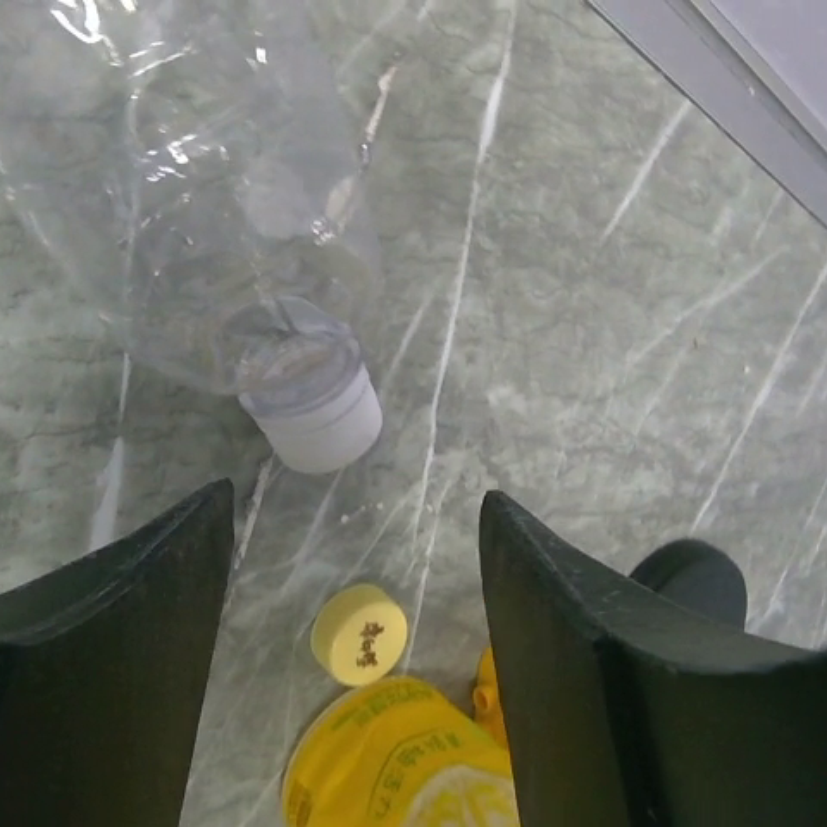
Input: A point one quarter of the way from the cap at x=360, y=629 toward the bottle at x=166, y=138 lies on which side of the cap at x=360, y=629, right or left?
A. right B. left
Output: B
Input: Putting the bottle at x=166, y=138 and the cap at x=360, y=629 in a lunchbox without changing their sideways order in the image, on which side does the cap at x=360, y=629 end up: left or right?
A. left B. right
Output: B
